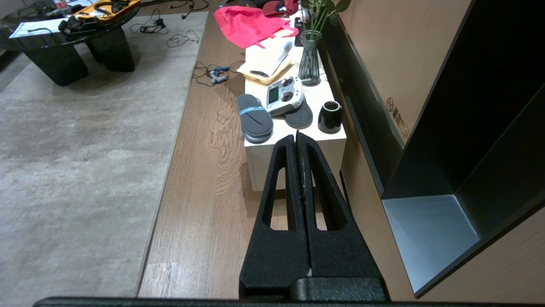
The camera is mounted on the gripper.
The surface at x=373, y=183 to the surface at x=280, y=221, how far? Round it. 0.5 metres
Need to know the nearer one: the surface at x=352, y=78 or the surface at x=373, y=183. the surface at x=373, y=183
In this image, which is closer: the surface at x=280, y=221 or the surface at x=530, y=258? the surface at x=530, y=258
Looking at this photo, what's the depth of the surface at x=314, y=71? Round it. 1.2 metres
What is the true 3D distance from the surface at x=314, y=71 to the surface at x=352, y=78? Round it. 0.2 metres
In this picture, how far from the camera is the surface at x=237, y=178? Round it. 1.4 metres
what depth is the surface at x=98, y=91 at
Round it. 2.0 metres
